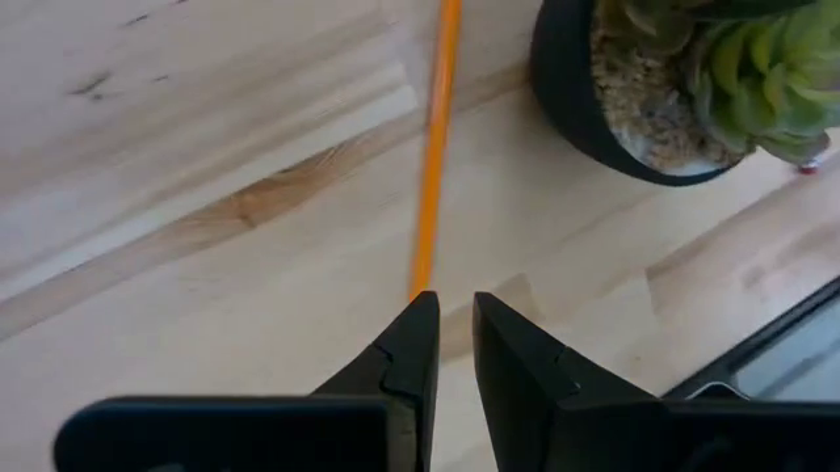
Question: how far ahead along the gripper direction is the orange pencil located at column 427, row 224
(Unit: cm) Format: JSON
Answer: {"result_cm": 8.5}

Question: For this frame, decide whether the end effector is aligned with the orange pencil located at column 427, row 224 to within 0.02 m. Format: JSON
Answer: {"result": true}

